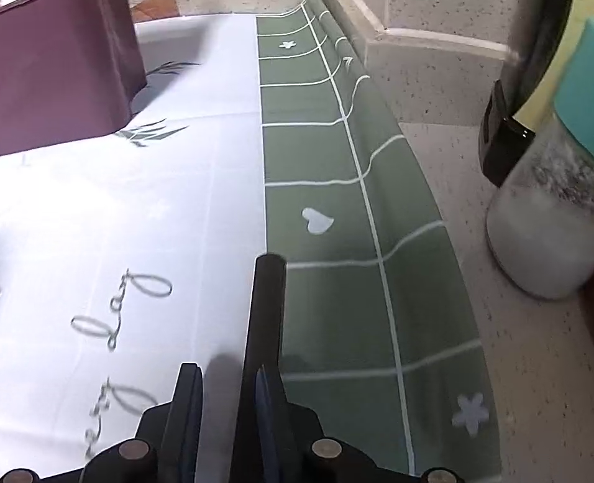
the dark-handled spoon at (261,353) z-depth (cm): 14
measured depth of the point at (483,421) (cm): 11
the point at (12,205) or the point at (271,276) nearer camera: point at (271,276)
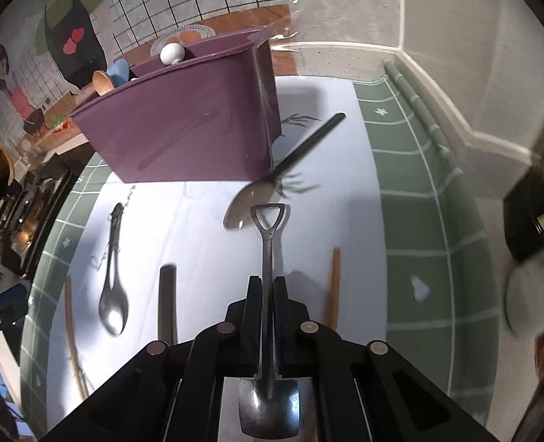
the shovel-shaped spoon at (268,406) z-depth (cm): 9
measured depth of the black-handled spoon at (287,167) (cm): 18
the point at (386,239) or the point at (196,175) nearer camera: point at (386,239)
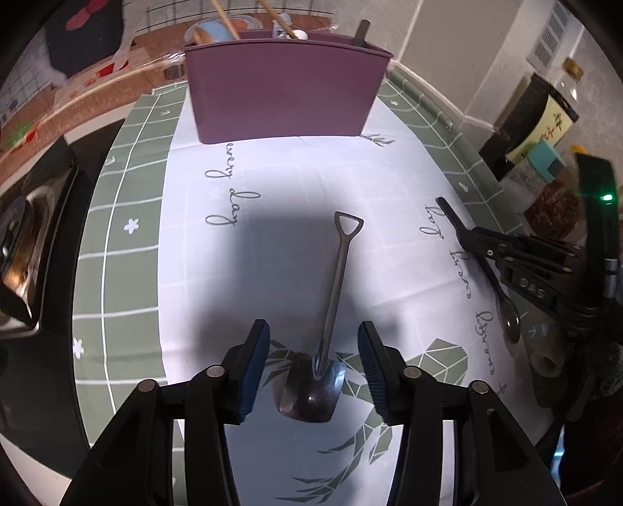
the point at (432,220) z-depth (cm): 20
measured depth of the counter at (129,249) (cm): 14
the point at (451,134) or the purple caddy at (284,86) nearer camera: purple caddy at (284,86)
